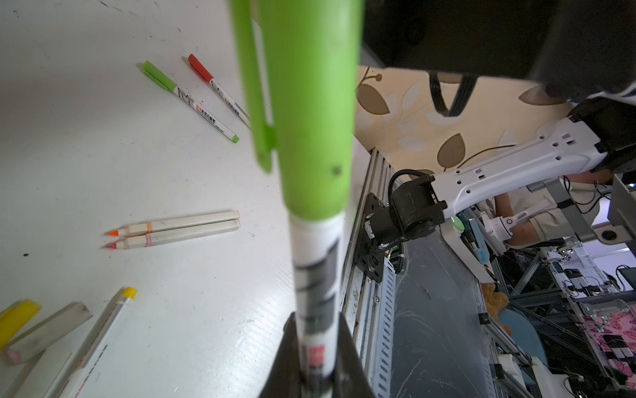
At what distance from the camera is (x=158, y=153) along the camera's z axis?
0.259 meters

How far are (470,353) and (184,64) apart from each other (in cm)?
79.7

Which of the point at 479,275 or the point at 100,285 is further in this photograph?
the point at 479,275

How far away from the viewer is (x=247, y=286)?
0.853 ft

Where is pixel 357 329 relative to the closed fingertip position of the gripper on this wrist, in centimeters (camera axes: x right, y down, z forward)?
(6.3, 13.7, 24.5)

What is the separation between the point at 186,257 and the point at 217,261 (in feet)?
0.104

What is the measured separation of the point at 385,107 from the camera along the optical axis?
62.7cm

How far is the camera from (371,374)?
31.5cm

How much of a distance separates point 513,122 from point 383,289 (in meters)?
0.517

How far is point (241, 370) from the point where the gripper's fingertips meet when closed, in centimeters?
18.4

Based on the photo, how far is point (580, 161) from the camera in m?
0.287

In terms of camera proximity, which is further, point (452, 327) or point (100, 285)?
point (452, 327)

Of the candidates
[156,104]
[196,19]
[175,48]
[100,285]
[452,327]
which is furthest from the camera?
[452,327]

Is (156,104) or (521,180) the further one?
(521,180)

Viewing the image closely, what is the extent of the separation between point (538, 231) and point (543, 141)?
42.70 inches

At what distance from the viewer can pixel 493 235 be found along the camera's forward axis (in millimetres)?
1088

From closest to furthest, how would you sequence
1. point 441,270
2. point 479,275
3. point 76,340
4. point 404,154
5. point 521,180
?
point 76,340 < point 521,180 < point 441,270 < point 404,154 < point 479,275

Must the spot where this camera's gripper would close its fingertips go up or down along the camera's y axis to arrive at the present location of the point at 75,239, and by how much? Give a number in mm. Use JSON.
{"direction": "up", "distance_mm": 19}

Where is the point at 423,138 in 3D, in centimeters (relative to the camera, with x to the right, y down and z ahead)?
(30.6, -16.1, 64.1)

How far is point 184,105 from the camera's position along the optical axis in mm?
309

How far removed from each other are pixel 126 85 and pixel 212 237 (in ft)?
0.666

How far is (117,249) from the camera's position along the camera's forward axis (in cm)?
19.9

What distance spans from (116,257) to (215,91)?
0.265 m

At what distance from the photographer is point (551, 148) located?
30.1 centimetres

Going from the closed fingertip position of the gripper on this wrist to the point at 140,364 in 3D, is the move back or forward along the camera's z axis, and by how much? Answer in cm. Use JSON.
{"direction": "forward", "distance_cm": 8.4}

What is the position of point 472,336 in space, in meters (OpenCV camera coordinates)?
(0.398, 0.331, 0.566)

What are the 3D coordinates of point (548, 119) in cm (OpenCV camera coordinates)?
(55.6, -17.7, 53.2)
